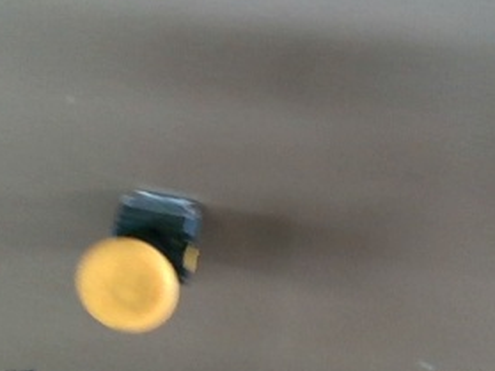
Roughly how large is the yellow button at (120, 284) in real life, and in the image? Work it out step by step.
Actual size ≈ 4.0 cm
Edges: (77, 284), (178, 284)
Apparent size = 178 - 77 = 101 px
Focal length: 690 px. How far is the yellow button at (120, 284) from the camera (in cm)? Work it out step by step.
Depth = focal length · actual size / apparent size = 690 · 4.0 / 101 = 27.3 cm
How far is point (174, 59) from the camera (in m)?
0.331
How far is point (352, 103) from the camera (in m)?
0.336
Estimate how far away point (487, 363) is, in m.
0.368
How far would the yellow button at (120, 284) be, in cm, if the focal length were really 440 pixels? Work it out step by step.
Depth = focal length · actual size / apparent size = 440 · 4.0 / 101 = 17.4 cm
